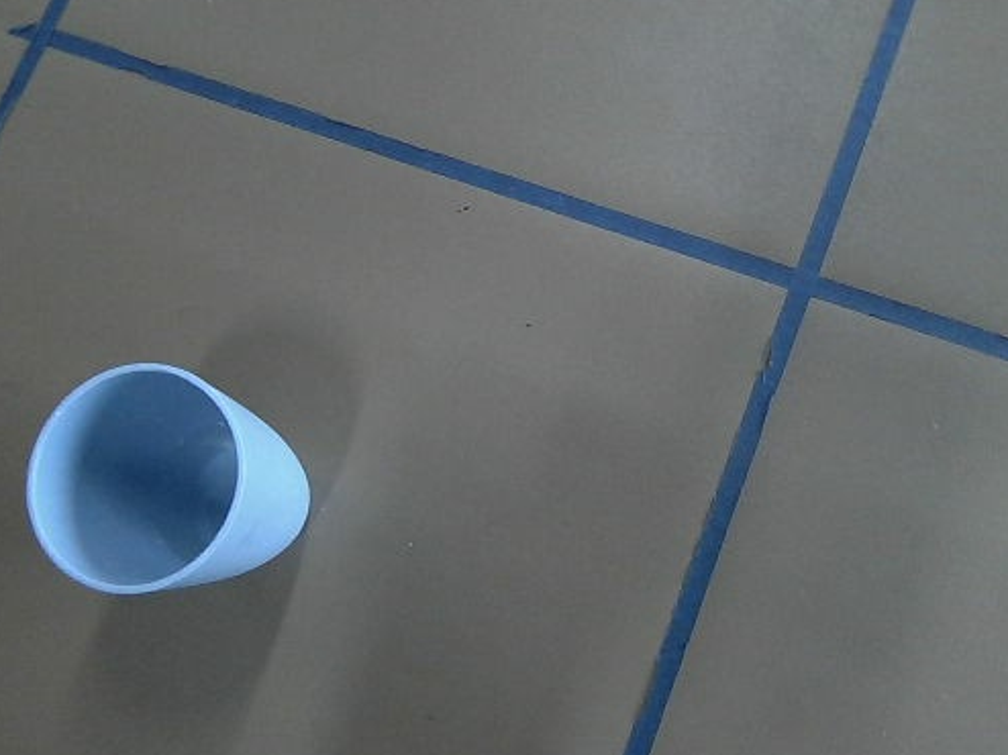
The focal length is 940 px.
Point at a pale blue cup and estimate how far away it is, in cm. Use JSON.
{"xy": [164, 486], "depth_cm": 41.0}
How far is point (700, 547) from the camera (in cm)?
40.7
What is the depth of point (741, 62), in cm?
44.7
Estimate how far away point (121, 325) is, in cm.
44.6
